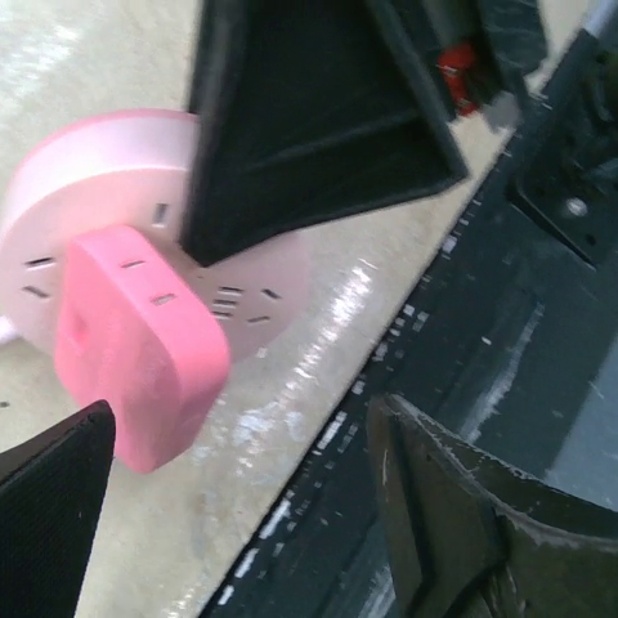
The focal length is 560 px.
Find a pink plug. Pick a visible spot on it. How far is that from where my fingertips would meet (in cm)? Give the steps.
Where the fingertips would meet: pixel (249, 405), depth ≈ 14.8 cm
Pink plug: pixel (143, 344), depth ≈ 13.7 cm
Forward = object depth - fingertip depth = 13.7 - 14.8 = -1.1 cm
Right of the fingertips ≈ -2.6 cm
Down from the fingertips ≈ -1.7 cm
Straight-line distance = √(forward² + right² + down²) = √((-1.1)² + (-2.6)² + (-1.7)²) = 3.3 cm
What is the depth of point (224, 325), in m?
0.192
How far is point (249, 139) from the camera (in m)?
0.128
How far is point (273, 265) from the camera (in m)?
0.176
